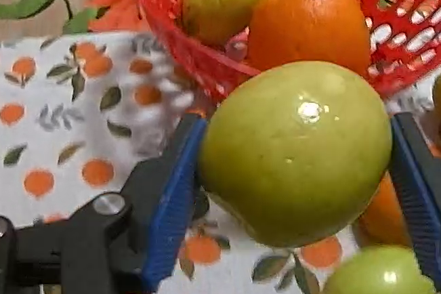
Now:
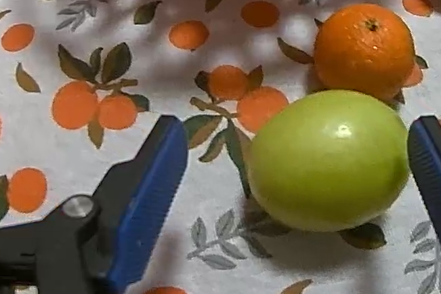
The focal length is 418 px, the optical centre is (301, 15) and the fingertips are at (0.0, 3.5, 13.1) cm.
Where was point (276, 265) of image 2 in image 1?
out of view
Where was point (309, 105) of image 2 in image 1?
[364, 257]
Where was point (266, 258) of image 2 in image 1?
out of view
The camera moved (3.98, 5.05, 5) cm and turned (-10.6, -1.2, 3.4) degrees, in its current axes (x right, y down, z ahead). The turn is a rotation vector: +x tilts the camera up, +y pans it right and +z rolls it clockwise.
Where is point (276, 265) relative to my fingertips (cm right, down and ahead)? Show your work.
Same point in image 1: out of view, so can't triangulate
Estimated depth ≈ 13.4 cm
Right of the camera ≈ -1.0 cm
Down from the camera ≈ 9.2 cm
Offset = (right, down, depth) - fingertips = (-1.0, 9.2, 13.4) - (0.0, 3.5, 13.1) = (-1.0, 5.7, 0.3) cm
Would closing now pinch that exact spot? no
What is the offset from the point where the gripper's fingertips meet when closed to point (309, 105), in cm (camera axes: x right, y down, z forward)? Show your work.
Same point in image 1: (364, 257)
Lens distortion: too large to triangulate
Estimated depth ≈ 13.8 cm
Right of the camera = (x - centre x) × depth / focal length = (309 - 301) × 13.8 / 418 = 0.3 cm
Down from the camera = (y - centre y) × depth / focal length = (105 - 15) × 13.8 / 418 = 3.0 cm
Offset = (right, down, depth) - fingertips = (0.3, 3.0, 13.8) - (0.0, 3.5, 13.1) = (0.3, -0.5, 0.7) cm
Would closing now pinch that exact spot? maybe
